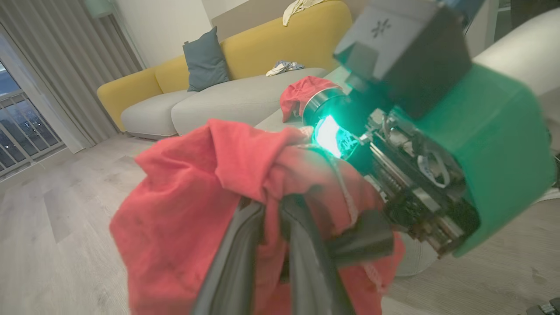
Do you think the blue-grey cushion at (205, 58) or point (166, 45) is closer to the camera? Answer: blue-grey cushion at (205, 58)
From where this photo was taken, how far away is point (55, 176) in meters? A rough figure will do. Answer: 2.2
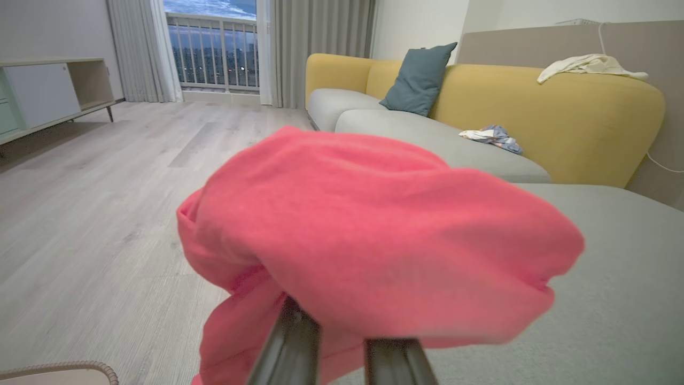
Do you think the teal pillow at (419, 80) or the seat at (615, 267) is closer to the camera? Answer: seat
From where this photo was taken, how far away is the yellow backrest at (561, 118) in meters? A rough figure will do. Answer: 1.0
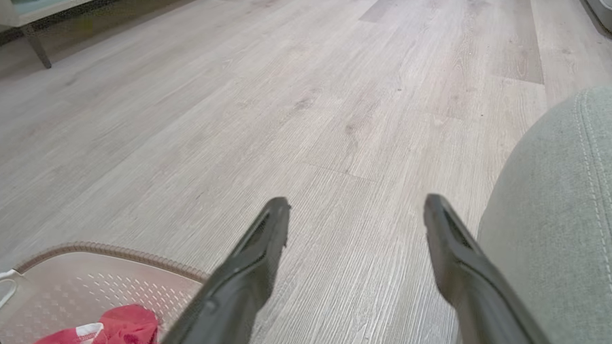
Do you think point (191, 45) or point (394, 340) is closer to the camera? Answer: point (394, 340)
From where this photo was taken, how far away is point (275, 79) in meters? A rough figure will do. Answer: 1.0
